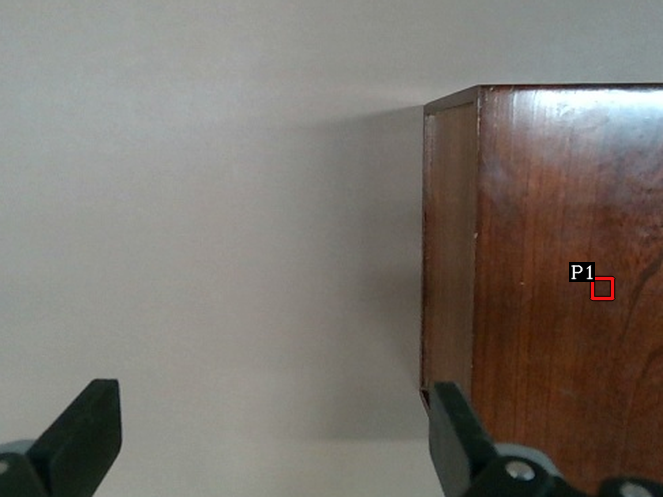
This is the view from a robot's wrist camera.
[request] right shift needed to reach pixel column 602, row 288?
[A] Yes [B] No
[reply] [A] Yes
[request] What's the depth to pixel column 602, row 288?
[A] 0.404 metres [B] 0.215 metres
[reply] [A] 0.404 metres
